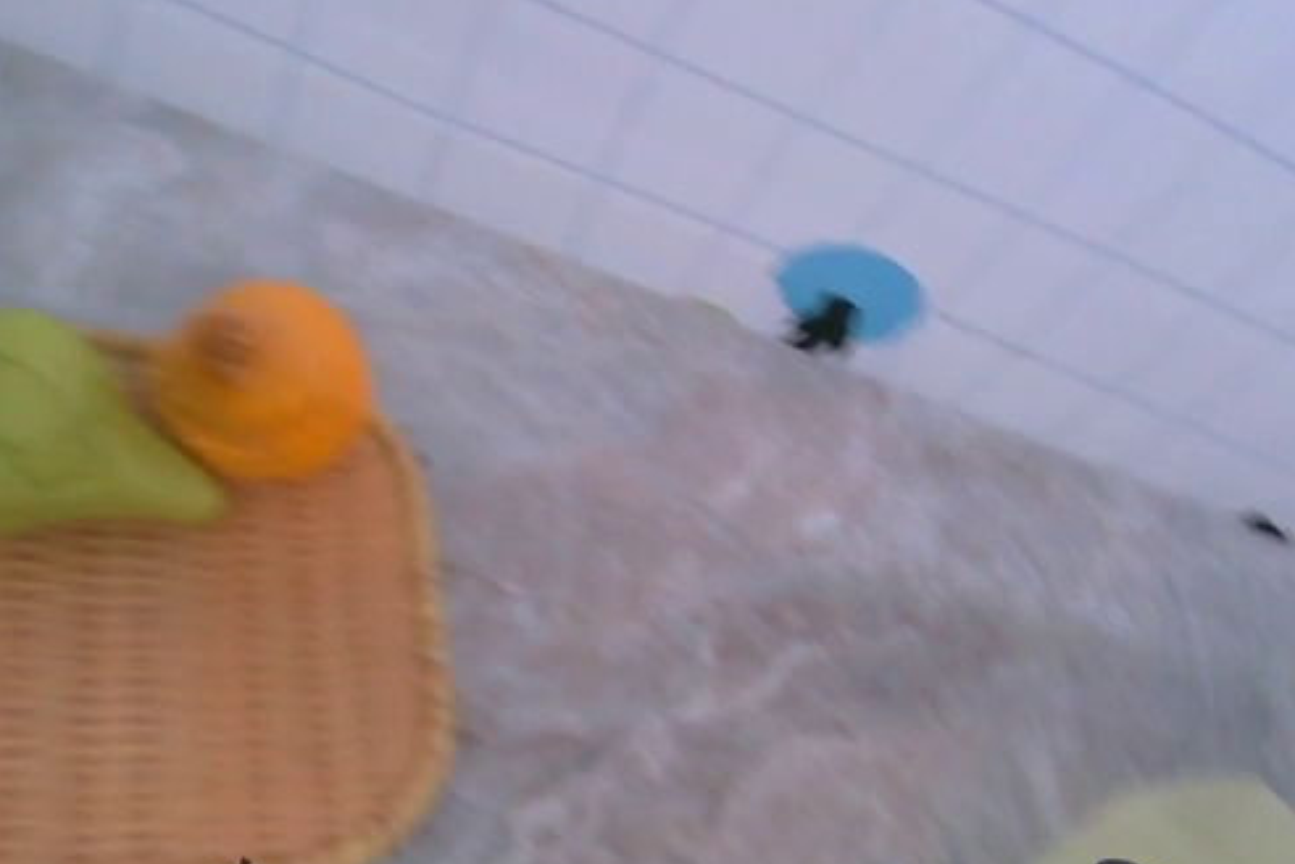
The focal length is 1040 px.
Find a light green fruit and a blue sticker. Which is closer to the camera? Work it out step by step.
Light green fruit: pixel (14, 435), depth ≈ 27.7 cm
Blue sticker: pixel (819, 272), depth ≈ 56.6 cm
Compare the depths: 27.7 < 56.6
Answer: light green fruit
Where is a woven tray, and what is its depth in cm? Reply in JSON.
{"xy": [77, 717], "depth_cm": 29.8}
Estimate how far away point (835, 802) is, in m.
0.416
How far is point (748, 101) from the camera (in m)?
0.487
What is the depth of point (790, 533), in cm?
49.1
